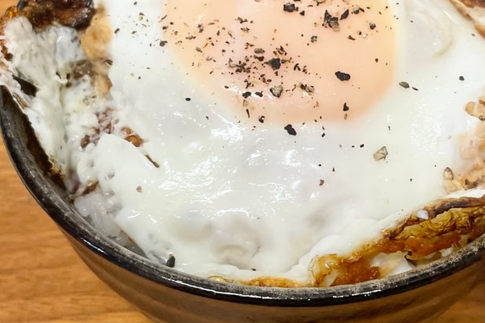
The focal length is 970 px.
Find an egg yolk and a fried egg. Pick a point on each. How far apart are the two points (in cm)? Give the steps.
Egg yolk: at (284, 35), depth ~ 22.0 cm
Fried egg: at (276, 109), depth ~ 21.1 cm
Difference in the image plane ~ 1.7 cm
Depth difference = 22.0 - 21.1 = 0.9 cm
Total distance = sqrt(difference in the image plane**2 + depth difference**2) = sqrt(1.7**2 + 0.9**2) = 1.9 cm
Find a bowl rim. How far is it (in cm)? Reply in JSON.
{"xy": [301, 294], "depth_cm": 18.1}
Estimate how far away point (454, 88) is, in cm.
22.1
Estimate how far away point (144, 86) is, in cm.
21.9
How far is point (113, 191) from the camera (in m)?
0.213
